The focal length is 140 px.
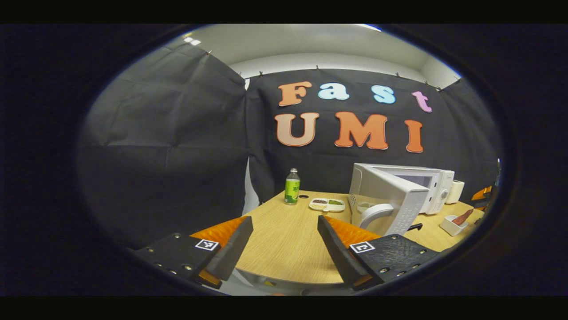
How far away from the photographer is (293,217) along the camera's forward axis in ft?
1.682

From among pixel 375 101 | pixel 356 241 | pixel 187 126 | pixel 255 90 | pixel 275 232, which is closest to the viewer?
pixel 356 241

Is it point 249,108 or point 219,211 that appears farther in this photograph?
point 249,108

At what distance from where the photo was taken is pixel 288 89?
1.051 metres

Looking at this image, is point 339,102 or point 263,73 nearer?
point 339,102

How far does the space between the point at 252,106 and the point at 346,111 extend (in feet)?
2.583

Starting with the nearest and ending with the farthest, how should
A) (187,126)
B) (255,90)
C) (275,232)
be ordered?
(275,232) → (187,126) → (255,90)

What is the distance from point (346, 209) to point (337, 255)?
0.605 metres

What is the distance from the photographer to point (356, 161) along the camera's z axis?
881mm

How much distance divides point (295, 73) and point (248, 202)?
140.7 centimetres

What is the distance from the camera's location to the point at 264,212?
1.781ft

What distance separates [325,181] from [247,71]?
60.53 inches

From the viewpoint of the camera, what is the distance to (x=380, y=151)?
2.646 feet

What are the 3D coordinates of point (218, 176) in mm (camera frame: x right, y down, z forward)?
(-436, 108, 875)

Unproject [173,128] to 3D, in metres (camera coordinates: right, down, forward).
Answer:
(-0.579, -0.201, 0.558)

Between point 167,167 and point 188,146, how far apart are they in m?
0.186

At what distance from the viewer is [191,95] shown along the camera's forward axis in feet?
2.089

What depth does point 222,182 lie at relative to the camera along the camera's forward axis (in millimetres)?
914

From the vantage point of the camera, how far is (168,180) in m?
0.539

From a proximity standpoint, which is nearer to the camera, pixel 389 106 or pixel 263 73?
pixel 389 106

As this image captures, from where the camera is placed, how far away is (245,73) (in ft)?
4.202

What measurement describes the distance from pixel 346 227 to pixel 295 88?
3.918ft

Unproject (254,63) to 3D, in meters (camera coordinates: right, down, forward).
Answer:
(-0.349, -1.300, 1.244)
